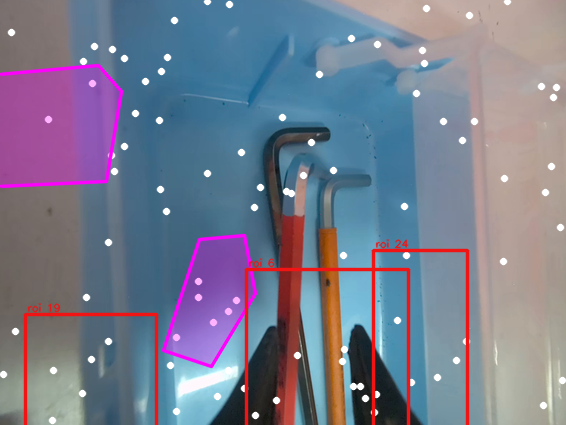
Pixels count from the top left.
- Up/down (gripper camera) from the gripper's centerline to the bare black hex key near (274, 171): Up
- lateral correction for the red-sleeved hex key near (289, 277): Left by 0.8 centimetres
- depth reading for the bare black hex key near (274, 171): 13.7 centimetres
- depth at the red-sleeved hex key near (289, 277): 9.4 centimetres
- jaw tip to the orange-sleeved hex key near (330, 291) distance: 5.9 centimetres
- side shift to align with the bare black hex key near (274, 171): Left by 2.0 centimetres
